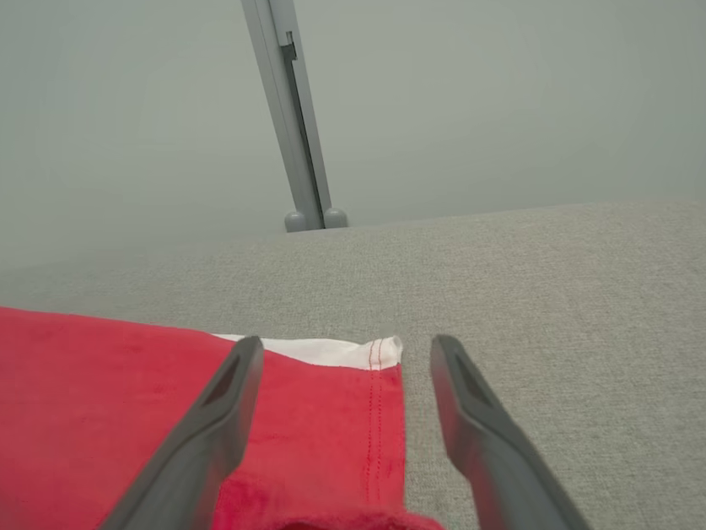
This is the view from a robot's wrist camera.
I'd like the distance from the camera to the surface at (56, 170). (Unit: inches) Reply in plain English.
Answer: From where the picture was taken, the surface at (56, 170) is about 28.9 in away.
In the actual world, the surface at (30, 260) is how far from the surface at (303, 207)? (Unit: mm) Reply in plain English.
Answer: distance from the surface at (30, 260) to the surface at (303, 207) is roughly 601 mm
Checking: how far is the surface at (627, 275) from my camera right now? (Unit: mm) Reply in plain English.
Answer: The depth of the surface at (627, 275) is 284 mm.
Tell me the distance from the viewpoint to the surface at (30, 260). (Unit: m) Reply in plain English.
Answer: Measured from the camera, the surface at (30, 260) is 0.847 m away.
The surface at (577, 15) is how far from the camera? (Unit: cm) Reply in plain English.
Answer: Measured from the camera, the surface at (577, 15) is 56.2 cm away.
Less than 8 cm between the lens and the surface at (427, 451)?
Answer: no
